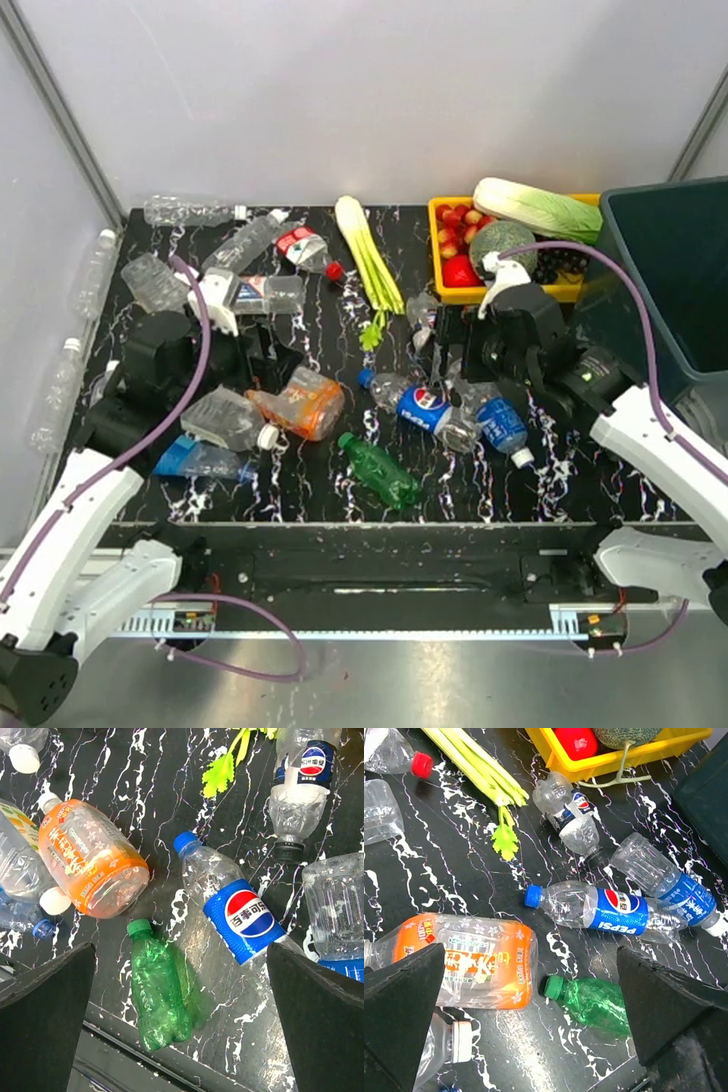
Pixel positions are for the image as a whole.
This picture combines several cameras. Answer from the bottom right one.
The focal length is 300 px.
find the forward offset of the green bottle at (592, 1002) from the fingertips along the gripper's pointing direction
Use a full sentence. The green bottle at (592, 1002) lies ahead of the gripper tips, along the gripper axis, by 69 millimetres.
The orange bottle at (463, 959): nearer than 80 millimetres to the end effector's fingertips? no
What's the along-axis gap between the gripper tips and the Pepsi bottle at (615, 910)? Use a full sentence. To be level with the Pepsi bottle at (615, 910), the gripper must still advance 182 millimetres.
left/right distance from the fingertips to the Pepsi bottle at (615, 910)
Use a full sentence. The lateral shift required before the jaws line up with the Pepsi bottle at (615, 910) is 113 millimetres right.
